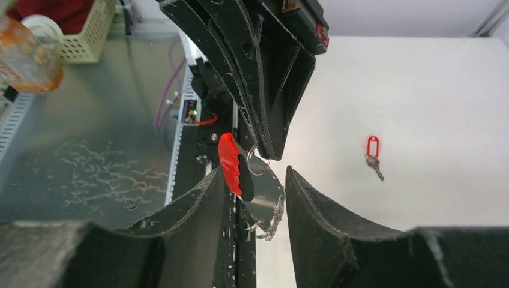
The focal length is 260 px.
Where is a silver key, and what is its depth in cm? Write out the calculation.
Location: (371, 160)
Edge pixels: (370, 157), (384, 179)
Size in pixels = sqrt((384 - 370)**2 + (179 - 157)**2) = 26 px
True size ~ 5.0 cm
Distance = focal length * true size / size in pixels = 260 * 5.0 / 26 = 50.0 cm
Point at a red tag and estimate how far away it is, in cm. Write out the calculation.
Location: (373, 143)
Edge pixels: (372, 135), (372, 156)
Size in pixels = 156 - 135 = 21 px
True size ~ 4.4 cm
Distance = focal length * true size / size in pixels = 260 * 4.4 / 21 = 54.5 cm
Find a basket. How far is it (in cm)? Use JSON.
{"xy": [81, 45], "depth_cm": 58.0}
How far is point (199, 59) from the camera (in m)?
0.431
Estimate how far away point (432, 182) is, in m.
0.506
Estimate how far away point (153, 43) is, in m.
0.679
